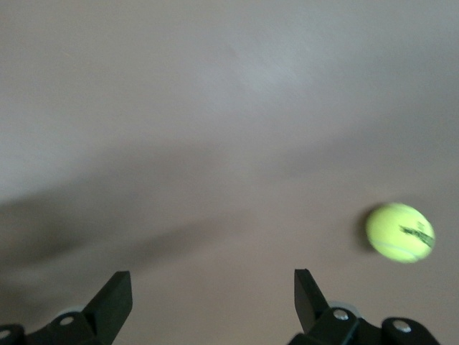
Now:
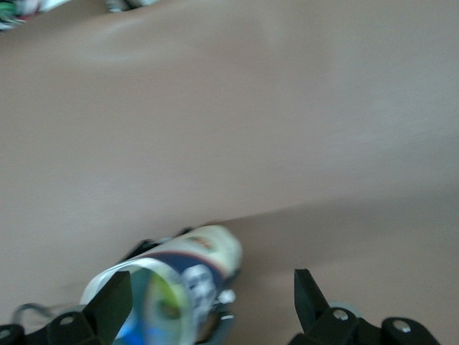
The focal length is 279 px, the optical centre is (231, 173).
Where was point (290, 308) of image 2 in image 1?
[25, 325]
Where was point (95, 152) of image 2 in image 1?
out of view
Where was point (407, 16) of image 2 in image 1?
out of view
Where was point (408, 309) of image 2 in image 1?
[146, 302]
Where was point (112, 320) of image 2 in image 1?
on the gripper
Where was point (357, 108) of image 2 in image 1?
[63, 100]
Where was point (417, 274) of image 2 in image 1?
[151, 270]
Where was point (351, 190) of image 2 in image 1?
[71, 195]
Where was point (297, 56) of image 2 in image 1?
out of view
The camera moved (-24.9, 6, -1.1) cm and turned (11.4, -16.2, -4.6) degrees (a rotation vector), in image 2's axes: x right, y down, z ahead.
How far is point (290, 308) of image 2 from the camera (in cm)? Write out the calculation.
Match in image 1: (25, 325)
Lens distortion: small
Corrected for the turn = (25, 325) rotated by (-11.4, 16.2, 4.6) degrees = (99, 359)
Disparity in x = 99 - 290 = -191 px
Pixels from centre = 99 - 231 = -132 px
Depth = (focal length * move right - pixels from centre * move ahead) / disparity = (279 * (-24.9) - (-132) * (-1.1)) / (-191) = (-6947.1 - 145.2) / (-191) = -7092.3 / (-191) = 37.1 cm
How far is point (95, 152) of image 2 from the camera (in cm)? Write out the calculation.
Match in image 1: out of view, so can't triangulate
Depth by eye ≈ 41.1 cm
